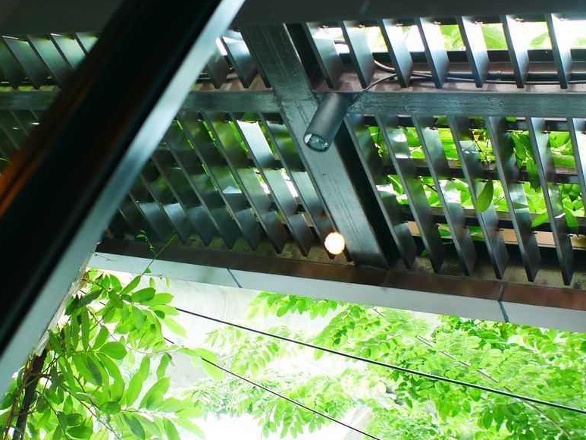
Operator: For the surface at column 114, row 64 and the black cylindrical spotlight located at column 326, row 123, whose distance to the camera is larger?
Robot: The black cylindrical spotlight located at column 326, row 123, by depth.
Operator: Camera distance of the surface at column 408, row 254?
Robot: Depth: 3.52m.
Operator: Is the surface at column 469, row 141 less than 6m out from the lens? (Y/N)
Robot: Y.
